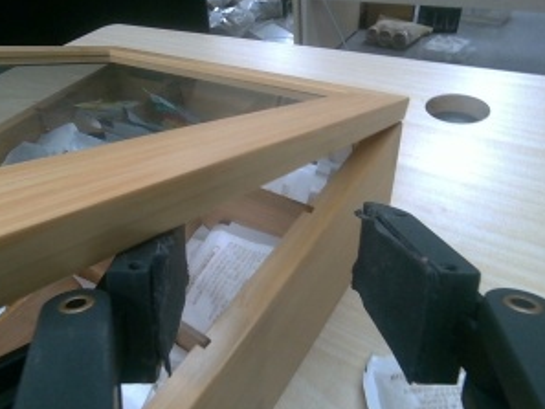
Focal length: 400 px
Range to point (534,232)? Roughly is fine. Depth: 10 inches.
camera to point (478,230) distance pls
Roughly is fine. 10 inches or so.
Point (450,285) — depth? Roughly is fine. Around 3 inches.
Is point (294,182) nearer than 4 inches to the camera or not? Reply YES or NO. NO.
